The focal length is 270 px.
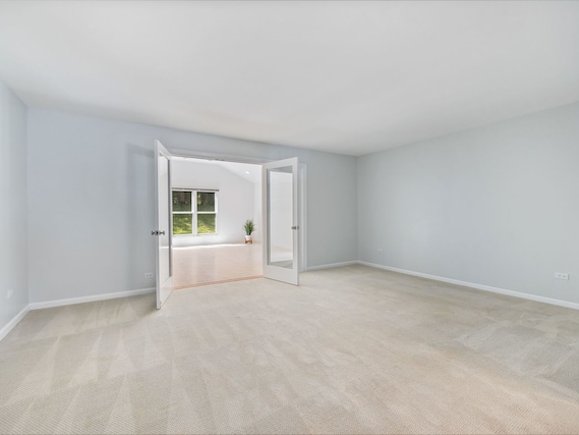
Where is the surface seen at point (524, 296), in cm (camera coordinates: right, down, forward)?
(332, 112, 393)

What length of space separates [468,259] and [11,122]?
21.3 feet

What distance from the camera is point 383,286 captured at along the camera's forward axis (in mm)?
4474

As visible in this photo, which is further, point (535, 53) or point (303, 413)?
point (535, 53)

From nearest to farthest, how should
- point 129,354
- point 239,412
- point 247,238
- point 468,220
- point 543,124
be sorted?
point 239,412 → point 129,354 → point 543,124 → point 468,220 → point 247,238

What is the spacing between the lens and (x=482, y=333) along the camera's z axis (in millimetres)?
2790

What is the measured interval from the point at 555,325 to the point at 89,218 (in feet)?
19.0

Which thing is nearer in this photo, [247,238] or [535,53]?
[535,53]

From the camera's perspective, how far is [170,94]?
302 centimetres

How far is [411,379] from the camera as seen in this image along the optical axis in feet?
6.58

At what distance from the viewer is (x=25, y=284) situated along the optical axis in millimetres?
3281

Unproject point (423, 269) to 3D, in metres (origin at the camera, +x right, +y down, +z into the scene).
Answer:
(2.53, 0.98, 5.19)

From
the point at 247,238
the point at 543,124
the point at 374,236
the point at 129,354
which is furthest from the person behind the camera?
the point at 247,238

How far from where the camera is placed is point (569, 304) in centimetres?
355

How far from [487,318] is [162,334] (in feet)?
11.8

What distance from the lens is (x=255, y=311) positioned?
3.35 meters

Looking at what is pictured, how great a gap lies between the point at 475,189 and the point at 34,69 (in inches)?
229

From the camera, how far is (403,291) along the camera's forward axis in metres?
4.20

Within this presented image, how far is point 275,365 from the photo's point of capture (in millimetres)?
2158

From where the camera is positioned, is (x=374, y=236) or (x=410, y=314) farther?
(x=374, y=236)

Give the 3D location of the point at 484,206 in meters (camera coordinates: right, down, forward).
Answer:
(3.05, -0.18, 4.32)

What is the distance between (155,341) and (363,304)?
8.26 feet

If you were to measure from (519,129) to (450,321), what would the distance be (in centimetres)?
295
